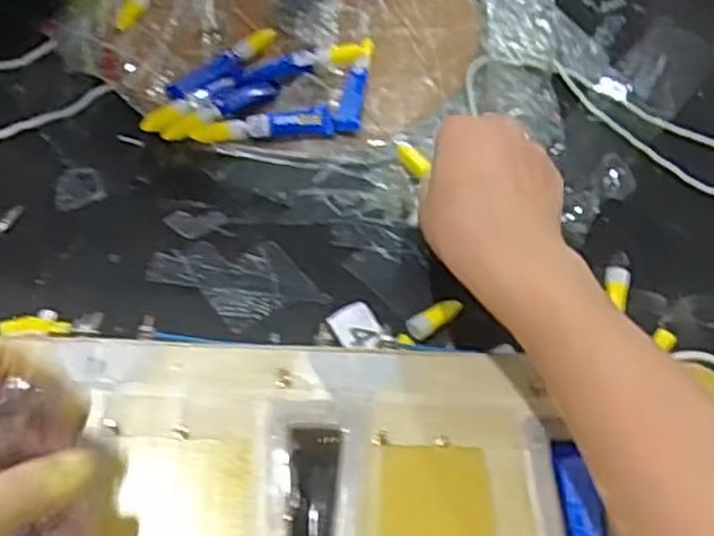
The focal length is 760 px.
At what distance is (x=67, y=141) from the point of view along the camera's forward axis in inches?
18.69

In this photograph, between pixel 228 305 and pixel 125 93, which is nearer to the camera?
pixel 228 305

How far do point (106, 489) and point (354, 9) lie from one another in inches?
14.91

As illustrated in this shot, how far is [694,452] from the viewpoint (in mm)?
265

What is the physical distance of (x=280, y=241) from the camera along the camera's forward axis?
448mm

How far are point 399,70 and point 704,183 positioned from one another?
0.215 m

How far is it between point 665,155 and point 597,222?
8.1 centimetres

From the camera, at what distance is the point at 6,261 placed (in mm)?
429

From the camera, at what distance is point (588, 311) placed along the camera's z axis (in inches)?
12.24

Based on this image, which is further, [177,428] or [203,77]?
[203,77]

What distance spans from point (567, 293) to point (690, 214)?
0.687ft

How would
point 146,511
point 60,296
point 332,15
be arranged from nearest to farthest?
point 146,511
point 60,296
point 332,15

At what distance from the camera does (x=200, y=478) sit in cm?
33.4

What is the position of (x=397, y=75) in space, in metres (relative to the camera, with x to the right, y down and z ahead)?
(0.028, -0.133, 0.527)

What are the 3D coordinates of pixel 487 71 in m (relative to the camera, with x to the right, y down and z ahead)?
(0.091, -0.137, 0.533)

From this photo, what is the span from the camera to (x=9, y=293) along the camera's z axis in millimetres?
417

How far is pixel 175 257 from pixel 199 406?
0.116 m

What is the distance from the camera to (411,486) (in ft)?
1.116

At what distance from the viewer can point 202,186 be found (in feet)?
1.529

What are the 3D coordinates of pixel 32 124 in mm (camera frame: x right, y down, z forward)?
(-207, -91, 480)

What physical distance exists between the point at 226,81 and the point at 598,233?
0.258 metres

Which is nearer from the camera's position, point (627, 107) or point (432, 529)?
point (432, 529)

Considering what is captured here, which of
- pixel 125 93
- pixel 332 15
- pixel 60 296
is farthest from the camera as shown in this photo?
pixel 332 15
